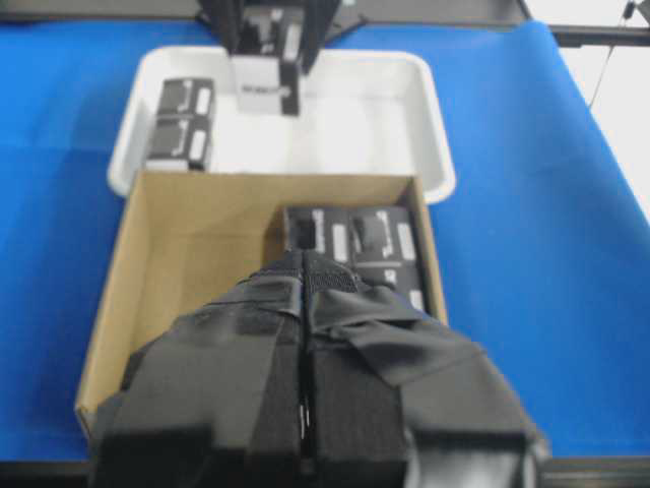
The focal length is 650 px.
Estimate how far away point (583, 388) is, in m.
0.47
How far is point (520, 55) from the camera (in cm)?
71.5
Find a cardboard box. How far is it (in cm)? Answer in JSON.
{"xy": [197, 231], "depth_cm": 53.8}
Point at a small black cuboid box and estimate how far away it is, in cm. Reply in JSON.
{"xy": [181, 139], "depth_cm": 53.6}
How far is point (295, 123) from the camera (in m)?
0.65
